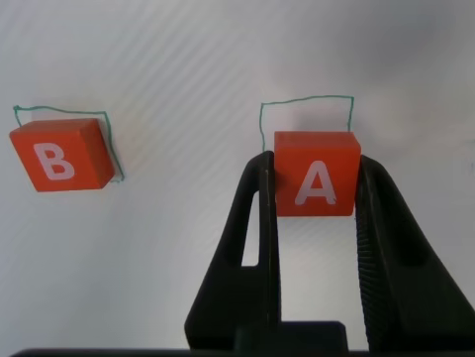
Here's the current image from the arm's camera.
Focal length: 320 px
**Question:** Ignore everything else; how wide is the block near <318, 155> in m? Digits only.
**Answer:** 0.029

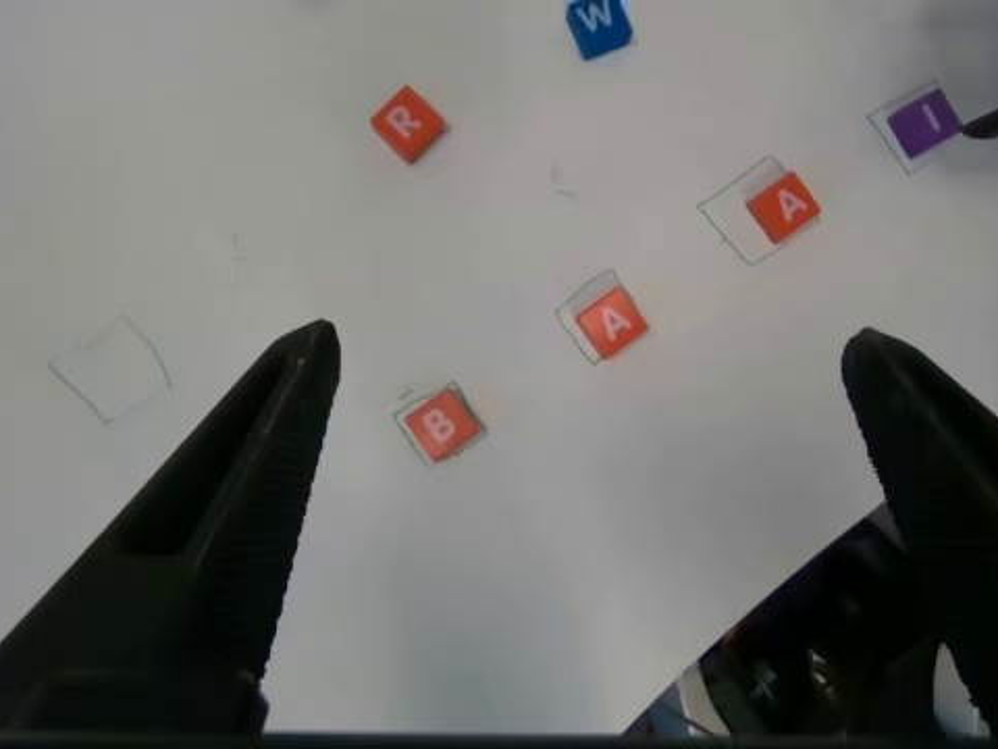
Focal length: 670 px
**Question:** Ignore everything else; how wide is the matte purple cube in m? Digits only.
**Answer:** 0.036

